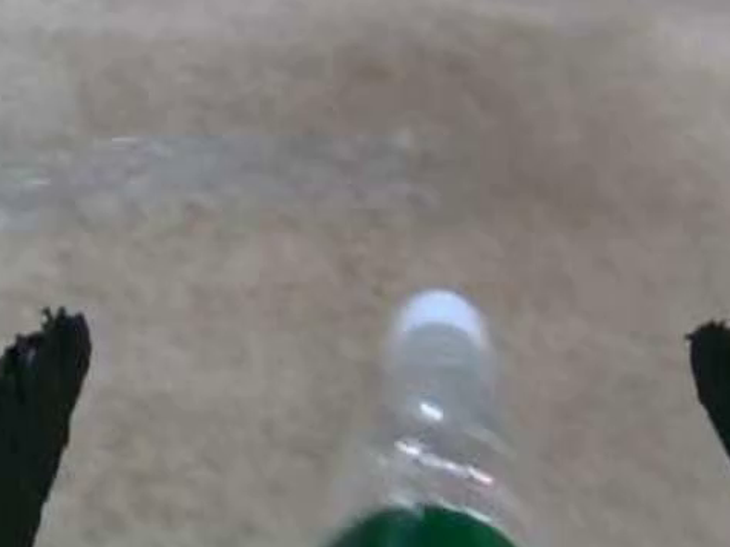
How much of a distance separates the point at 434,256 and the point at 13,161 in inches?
7.10

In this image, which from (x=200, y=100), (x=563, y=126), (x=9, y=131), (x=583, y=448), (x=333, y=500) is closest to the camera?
(x=333, y=500)

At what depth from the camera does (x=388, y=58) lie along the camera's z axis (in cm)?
43.7

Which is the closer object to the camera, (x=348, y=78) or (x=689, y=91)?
(x=348, y=78)

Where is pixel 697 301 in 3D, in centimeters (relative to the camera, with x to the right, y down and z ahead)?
(15.3, 1.0, 35.3)

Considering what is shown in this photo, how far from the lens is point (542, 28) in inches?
20.24

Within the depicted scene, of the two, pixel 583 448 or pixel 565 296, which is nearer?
pixel 583 448

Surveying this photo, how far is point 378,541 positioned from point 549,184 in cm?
26.4

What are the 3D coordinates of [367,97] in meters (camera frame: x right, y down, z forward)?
(0.000, -0.070, 0.404)

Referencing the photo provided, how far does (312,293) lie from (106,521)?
0.364 feet

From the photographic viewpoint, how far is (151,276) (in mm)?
283

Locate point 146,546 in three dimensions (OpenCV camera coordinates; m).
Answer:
(-0.065, 0.060, 0.213)

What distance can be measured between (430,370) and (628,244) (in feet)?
0.482

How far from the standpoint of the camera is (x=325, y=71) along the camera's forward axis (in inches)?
16.25

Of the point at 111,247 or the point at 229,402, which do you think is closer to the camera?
the point at 229,402

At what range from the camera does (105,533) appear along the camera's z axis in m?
0.213

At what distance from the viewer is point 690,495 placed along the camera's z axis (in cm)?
27.4

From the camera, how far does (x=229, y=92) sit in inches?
14.86

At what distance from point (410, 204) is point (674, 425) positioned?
134mm

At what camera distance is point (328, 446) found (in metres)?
0.252

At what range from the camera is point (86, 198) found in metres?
0.303

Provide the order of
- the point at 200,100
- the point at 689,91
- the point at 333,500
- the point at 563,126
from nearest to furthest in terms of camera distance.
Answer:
the point at 333,500 → the point at 200,100 → the point at 563,126 → the point at 689,91
